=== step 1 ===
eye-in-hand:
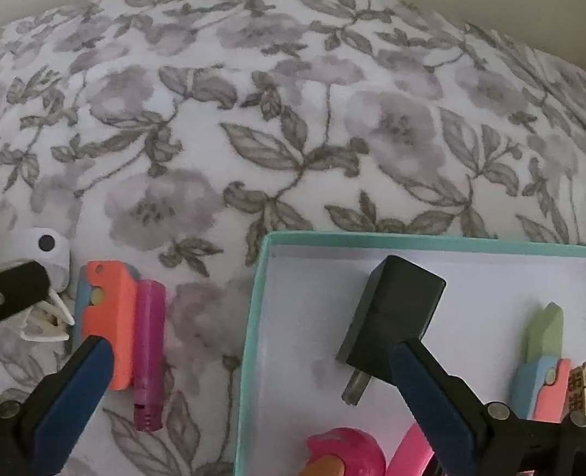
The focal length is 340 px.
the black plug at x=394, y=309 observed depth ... 132 mm
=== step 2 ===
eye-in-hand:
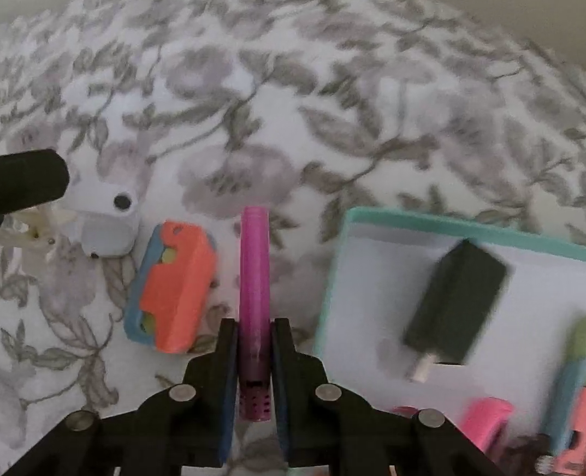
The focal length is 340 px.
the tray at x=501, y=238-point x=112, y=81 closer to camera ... The tray at x=501, y=238
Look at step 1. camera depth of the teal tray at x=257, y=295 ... 148 mm
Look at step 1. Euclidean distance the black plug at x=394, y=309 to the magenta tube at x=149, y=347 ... 116 mm
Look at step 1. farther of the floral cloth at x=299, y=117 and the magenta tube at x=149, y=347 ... The floral cloth
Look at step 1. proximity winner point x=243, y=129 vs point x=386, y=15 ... Point x=243, y=129
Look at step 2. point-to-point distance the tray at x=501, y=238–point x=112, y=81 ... 322 mm
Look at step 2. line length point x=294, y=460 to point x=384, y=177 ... 170 mm
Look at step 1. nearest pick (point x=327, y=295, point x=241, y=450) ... Point x=241, y=450
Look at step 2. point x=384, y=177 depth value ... 198 mm
